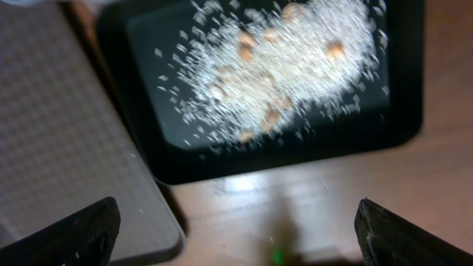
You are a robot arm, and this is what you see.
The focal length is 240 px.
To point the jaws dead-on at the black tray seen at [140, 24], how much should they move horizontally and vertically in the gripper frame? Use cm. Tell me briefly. The gripper should go 9.7 cm left and 7.0 cm up.
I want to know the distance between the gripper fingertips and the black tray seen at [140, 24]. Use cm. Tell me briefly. I estimate 22.8 cm.
